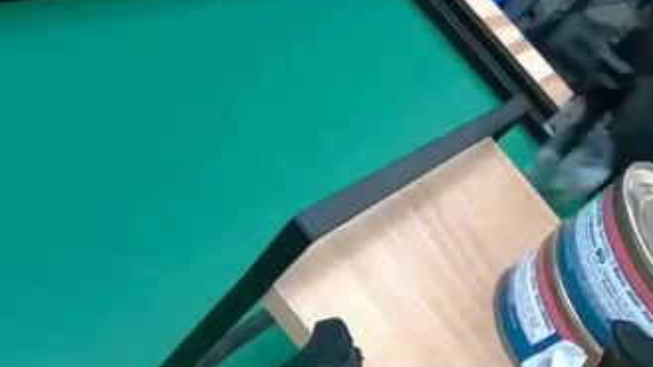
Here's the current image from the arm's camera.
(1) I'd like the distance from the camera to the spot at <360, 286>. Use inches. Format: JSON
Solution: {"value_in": 10.4}
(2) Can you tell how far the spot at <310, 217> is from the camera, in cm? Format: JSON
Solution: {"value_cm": 22.8}
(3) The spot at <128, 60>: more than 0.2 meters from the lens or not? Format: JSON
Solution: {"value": true}
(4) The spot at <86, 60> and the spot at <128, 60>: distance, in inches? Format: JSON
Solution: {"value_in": 1.2}
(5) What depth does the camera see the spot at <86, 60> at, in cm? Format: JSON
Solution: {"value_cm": 47.8}
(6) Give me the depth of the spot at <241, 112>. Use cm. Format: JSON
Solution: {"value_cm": 52.6}
